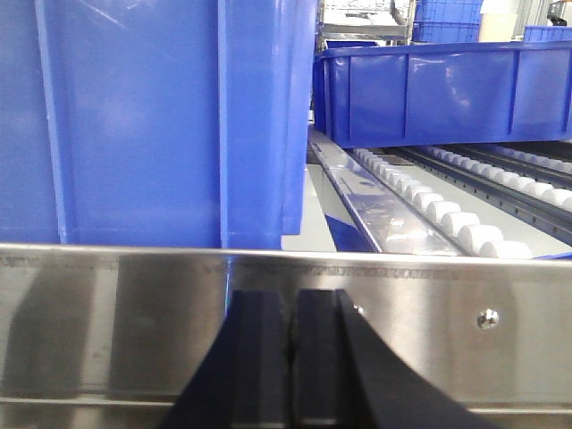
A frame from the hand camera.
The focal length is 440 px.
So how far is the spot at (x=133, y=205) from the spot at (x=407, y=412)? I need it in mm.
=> 180 mm
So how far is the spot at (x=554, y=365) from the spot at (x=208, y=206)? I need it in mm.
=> 181 mm
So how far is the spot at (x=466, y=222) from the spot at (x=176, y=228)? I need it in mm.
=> 202 mm
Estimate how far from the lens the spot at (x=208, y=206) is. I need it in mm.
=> 218 mm
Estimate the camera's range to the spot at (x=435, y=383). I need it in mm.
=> 206 mm
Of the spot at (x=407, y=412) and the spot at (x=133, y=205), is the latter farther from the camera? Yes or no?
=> yes
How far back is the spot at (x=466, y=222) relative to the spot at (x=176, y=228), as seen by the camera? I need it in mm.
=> 89 mm
